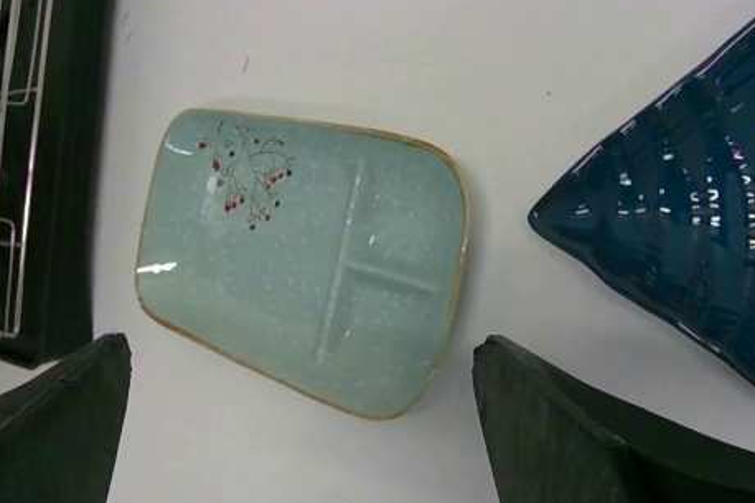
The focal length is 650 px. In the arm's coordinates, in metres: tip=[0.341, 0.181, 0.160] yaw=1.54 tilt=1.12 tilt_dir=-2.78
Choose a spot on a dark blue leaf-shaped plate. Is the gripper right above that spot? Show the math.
Dark blue leaf-shaped plate: pixel (694, 210)
Where the gripper would land: (546, 342)
Error right in the image ≈ 0.063 m
Error up in the image ≈ 0.048 m
Image right, in the arm's axes = (cos(yaw), sin(yaw)) = (cos(1.54), sin(1.54)) = (0.031, 1.000)
Image up, in the arm's axes = (-sin(yaw), cos(yaw)) = (-1.000, 0.031)
Move = error right * image right + error up * image up = 0.063 * (0.031, 1.000) + 0.048 * (-1.000, 0.031) = (-0.046, 0.064) m
New position = tip + move = (0.341, 0.181) + (-0.046, 0.064) = (0.295, 0.245) m
Distance to move = sqrt((-0.046)^2 + 0.064^2) = 0.079 m
Lined up (within 0.02 m)? 0.079 >= 0.02, so no
